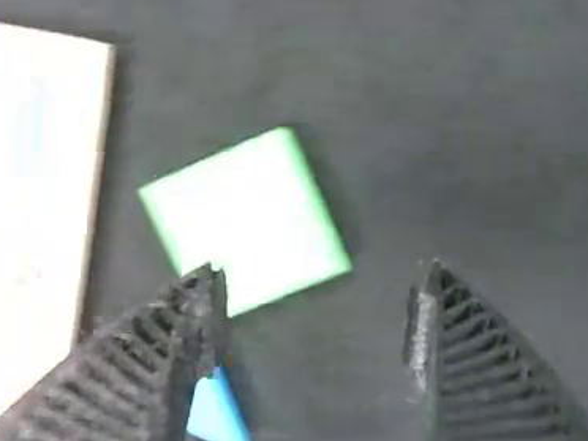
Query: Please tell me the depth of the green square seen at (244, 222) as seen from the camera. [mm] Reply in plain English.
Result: The range from the camera to the green square seen at (244, 222) is 164 millimeters.
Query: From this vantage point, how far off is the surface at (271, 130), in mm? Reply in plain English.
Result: The surface at (271, 130) sits 168 millimeters from the camera.
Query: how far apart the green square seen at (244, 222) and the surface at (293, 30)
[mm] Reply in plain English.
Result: Taking depth into account, the green square seen at (244, 222) and the surface at (293, 30) are 45 millimeters apart.
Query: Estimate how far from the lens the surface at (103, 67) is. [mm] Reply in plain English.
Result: The surface at (103, 67) sits 158 millimeters from the camera.
